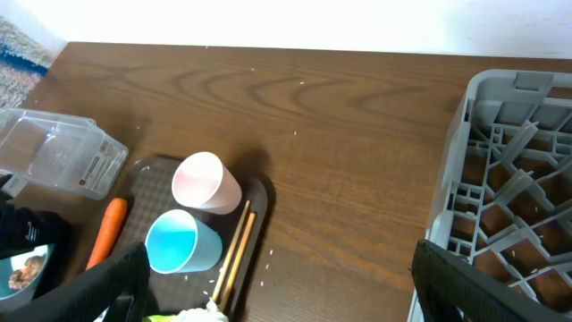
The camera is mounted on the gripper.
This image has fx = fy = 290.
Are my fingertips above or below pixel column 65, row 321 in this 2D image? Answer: above
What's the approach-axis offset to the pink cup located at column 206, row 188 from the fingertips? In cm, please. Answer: about 28.1 centimetres
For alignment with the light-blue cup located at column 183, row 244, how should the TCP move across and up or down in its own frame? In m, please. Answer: left 0.141 metres / down 0.205 metres
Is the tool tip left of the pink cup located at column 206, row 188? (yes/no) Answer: no
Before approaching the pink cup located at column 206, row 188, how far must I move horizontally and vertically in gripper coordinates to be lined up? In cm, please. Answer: left 11.0 centimetres / down 13.5 centimetres
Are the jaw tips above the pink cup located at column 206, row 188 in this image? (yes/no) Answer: no
